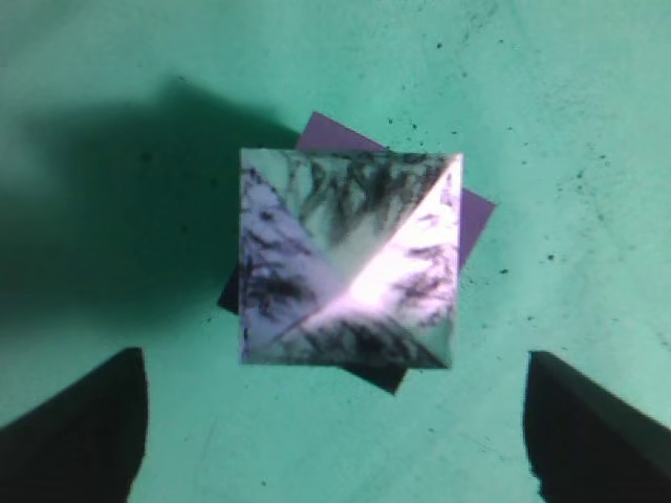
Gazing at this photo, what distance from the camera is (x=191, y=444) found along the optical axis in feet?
0.688

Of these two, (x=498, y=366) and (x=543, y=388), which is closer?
(x=543, y=388)

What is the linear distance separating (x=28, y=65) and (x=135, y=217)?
0.243 ft

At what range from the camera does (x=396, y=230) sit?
11.8 centimetres

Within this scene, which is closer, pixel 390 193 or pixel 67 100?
pixel 390 193

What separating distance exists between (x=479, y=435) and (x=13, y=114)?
229 mm

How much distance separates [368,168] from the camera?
118 millimetres

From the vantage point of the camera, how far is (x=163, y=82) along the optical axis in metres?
0.207

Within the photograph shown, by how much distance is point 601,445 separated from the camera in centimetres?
8.8

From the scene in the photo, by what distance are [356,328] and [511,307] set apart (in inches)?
4.45

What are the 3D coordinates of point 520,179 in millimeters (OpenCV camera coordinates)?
(74, -21, 209)

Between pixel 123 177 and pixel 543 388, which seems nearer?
pixel 543 388

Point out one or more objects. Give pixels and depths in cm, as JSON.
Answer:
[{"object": "cube", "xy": [477, 215], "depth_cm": 14.7}, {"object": "pyramid", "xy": [351, 257], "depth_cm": 11.8}]

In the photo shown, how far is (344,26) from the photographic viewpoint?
0.207 meters

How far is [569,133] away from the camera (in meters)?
0.209

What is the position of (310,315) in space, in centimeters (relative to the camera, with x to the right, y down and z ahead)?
(-0.6, 1.9, 11.8)

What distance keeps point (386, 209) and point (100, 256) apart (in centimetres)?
14.0

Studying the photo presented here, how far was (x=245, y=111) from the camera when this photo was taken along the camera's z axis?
20.6 centimetres
